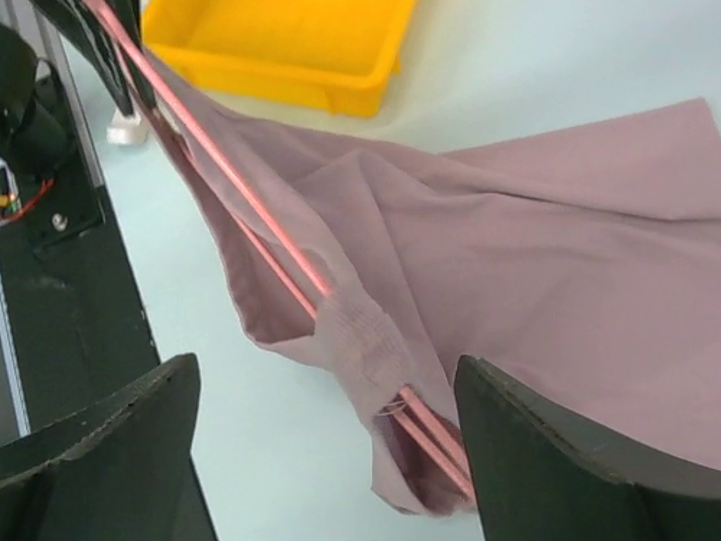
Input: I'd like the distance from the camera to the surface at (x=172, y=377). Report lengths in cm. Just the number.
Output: 12.0
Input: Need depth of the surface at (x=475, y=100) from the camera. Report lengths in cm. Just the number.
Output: 52.6
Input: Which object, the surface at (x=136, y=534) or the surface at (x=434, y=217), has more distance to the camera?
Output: surface at (x=434, y=217)
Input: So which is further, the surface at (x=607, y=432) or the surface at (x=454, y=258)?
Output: surface at (x=454, y=258)
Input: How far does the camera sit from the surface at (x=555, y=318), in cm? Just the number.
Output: 43.5
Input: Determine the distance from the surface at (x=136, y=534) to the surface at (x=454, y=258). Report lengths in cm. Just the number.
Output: 38.8
